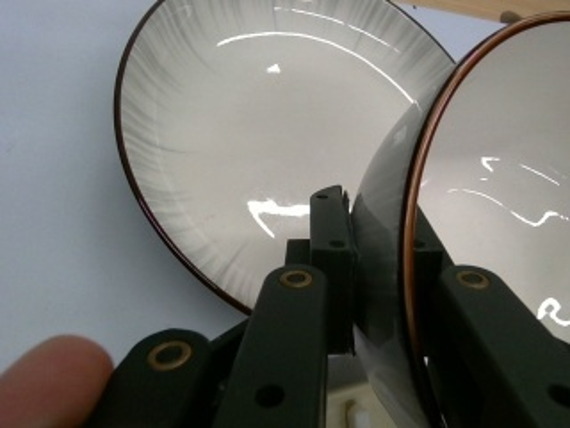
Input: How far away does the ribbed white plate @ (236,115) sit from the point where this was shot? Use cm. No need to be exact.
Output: 18
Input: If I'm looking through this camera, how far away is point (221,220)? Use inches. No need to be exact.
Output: 7
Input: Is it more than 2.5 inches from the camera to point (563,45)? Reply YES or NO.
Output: YES
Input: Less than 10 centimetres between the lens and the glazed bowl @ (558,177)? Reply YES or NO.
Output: NO
